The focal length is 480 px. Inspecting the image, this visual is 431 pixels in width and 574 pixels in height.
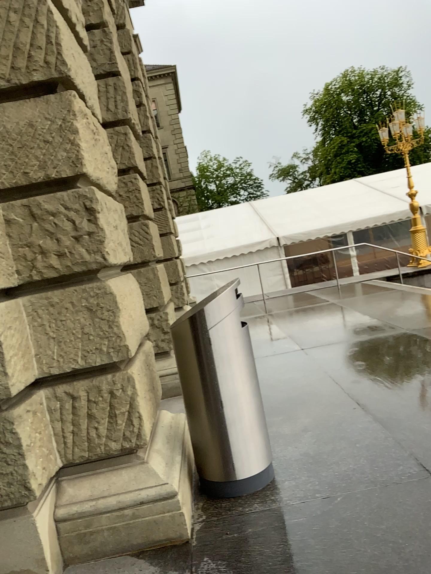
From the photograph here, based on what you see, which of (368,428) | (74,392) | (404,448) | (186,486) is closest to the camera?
(74,392)

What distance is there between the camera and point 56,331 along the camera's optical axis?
258cm

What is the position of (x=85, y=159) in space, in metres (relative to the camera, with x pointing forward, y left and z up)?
(2.64, 0.72, 0.69)

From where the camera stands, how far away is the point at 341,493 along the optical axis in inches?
106

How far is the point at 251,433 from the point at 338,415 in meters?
1.14

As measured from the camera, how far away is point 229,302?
292 cm

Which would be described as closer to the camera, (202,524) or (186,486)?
(202,524)

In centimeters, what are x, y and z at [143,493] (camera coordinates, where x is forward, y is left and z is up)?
(255, 39, -110)

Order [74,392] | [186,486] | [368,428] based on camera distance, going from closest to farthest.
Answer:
[74,392] < [186,486] < [368,428]

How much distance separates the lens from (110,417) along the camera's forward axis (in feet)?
8.59

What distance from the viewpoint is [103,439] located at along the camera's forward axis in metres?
2.63

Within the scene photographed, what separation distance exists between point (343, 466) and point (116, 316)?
1681 mm

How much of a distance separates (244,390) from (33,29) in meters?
2.31

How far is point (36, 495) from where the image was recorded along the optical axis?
2371 millimetres

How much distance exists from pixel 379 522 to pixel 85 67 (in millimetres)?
3154

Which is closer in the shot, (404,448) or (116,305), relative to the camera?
(116,305)

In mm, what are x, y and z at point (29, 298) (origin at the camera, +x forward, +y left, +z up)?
(2561, 998, -69)

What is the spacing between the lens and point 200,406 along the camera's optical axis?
2977mm

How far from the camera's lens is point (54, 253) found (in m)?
2.55

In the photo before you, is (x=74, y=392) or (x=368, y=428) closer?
(x=74, y=392)

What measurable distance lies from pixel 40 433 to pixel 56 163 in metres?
1.39

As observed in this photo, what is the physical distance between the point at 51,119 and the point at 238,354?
1683mm

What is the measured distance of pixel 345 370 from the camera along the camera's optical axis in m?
4.91
